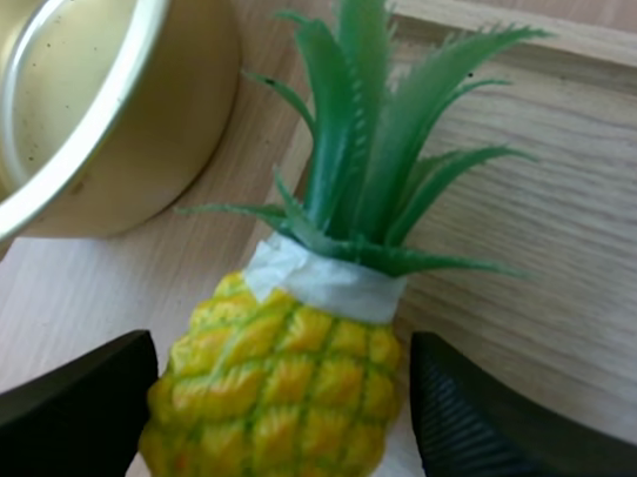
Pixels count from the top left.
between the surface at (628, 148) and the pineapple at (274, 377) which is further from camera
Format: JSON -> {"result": "surface at (628, 148)"}
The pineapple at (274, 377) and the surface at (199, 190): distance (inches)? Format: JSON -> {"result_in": 4.3}
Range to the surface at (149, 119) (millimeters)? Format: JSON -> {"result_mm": 129}
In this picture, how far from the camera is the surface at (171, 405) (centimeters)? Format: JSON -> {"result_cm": 9.7}
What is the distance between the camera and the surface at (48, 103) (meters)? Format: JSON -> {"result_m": 0.210}
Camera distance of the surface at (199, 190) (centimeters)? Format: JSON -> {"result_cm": 18.1}
